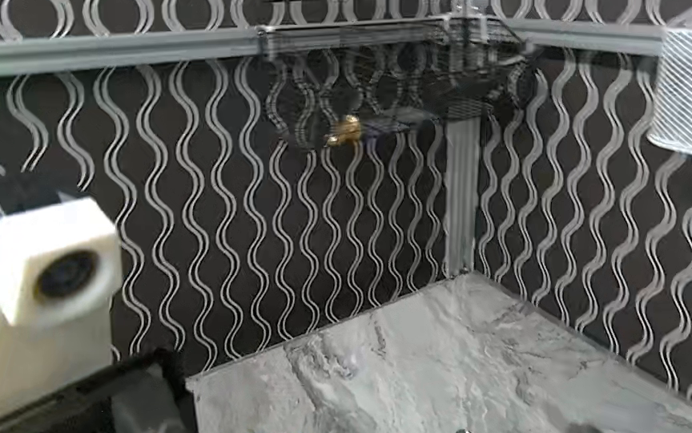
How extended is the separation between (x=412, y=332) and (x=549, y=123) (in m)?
0.35

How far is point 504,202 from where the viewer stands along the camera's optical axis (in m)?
0.89

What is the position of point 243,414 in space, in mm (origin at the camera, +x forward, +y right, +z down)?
(659, -118, 210)

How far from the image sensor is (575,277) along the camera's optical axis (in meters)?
0.80

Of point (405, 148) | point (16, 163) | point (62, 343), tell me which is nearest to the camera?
point (62, 343)

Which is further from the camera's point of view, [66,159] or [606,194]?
[606,194]

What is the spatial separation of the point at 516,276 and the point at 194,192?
20.94 inches

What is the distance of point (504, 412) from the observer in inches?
25.27

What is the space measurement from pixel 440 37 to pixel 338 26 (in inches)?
7.30

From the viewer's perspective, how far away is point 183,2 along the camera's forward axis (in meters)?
0.62

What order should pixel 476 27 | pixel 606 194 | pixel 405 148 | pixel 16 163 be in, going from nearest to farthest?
pixel 16 163
pixel 606 194
pixel 476 27
pixel 405 148

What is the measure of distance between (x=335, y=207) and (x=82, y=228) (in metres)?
0.65

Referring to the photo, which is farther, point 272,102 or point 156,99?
point 272,102

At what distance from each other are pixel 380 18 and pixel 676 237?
47.9 centimetres

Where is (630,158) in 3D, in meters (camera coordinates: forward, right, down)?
(0.682, 0.373, -0.073)

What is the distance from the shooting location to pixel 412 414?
0.65 metres

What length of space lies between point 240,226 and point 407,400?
0.998 ft

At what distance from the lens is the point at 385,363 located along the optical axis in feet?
2.38

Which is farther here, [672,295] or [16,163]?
[672,295]

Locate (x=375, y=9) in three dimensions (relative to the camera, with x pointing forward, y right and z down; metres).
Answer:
(0.756, 0.043, -0.284)

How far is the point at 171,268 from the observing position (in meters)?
0.72

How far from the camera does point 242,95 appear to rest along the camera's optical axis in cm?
69.4

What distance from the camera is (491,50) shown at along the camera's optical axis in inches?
31.32
